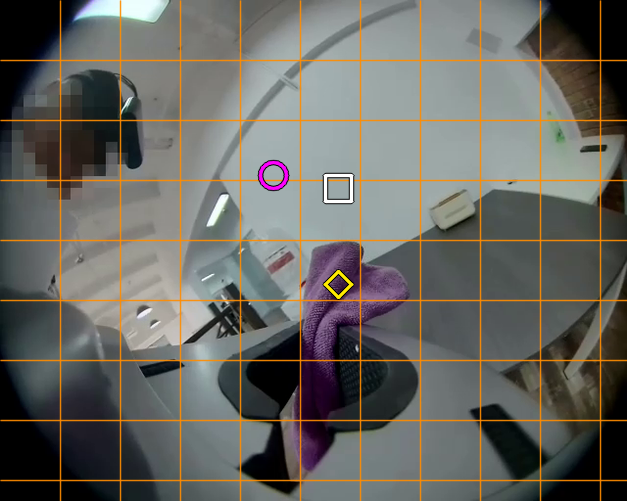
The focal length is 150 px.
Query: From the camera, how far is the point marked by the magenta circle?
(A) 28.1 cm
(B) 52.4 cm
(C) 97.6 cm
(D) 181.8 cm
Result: (C)
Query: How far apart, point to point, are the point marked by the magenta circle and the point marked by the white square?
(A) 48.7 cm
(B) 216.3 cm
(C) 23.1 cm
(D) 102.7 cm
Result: (A)
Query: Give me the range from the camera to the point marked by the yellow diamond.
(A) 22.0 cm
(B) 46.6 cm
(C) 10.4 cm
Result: (C)
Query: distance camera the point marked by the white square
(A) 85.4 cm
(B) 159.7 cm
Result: (A)
